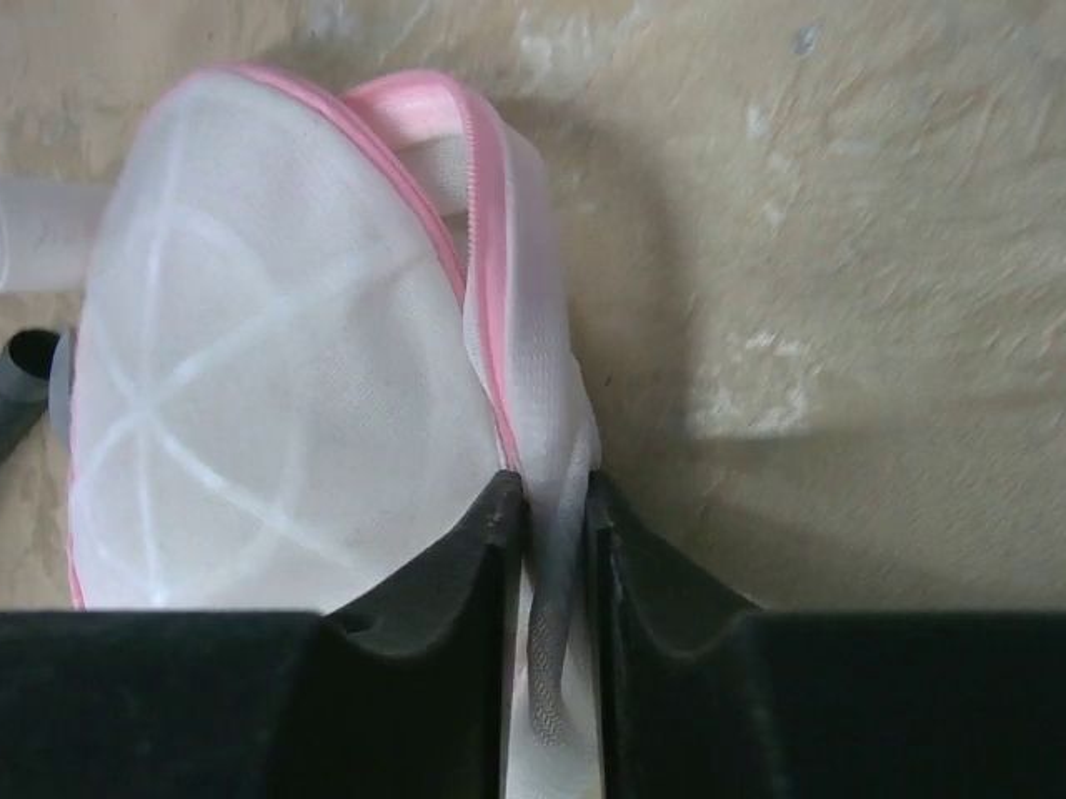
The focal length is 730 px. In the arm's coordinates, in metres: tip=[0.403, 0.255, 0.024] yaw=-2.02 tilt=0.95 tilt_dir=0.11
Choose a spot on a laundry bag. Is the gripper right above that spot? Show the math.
Laundry bag: pixel (327, 367)
Going straight down, the gripper lands at: (581, 476)
Gap right in the image ≈ -0.040 m
Gap up in the image ≈ 0.024 m
Image right, in the arm's axes = (cos(yaw), sin(yaw)) = (cos(-2.02), sin(-2.02)) = (-0.434, -0.901)
Image up, in the arm's axes = (-sin(yaw), cos(yaw)) = (0.901, -0.434)
Move = gap right × image right + gap up × image up = -0.040 × (-0.434, -0.901) + 0.024 × (0.901, -0.434) = (0.039, 0.026) m
Target = tip + move = (0.403, 0.255) + (0.039, 0.026) = (0.442, 0.281) m
Distance to move = √(0.039² + 0.026²) = 0.047 m
Lined up (within 0.02 m)? 0.047 ≥ 0.02, so no
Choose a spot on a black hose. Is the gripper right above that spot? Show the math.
Black hose: pixel (4, 406)
Going straight down, the gripper lands at: (581, 476)
Gap right in the image ≈ -0.271 m
Gap up in the image ≈ -0.003 m
Image right, in the arm's axes = (cos(yaw), sin(yaw)) = (cos(-2.02), sin(-2.02)) = (-0.434, -0.901)
Image up, in the arm's axes = (-sin(yaw), cos(yaw)) = (0.901, -0.434)
Move = gap right × image right + gap up × image up = -0.271 × (-0.434, -0.901) + (-0.003) × (0.901, -0.434) = (0.115, 0.245) m
Target = tip + move = (0.403, 0.255) + (0.115, 0.245) = (0.518, 0.500) m
Distance to move = √(0.115² + 0.245²) = 0.271 m
Lined up (within 0.02 m)? 0.271 ≥ 0.02, so no
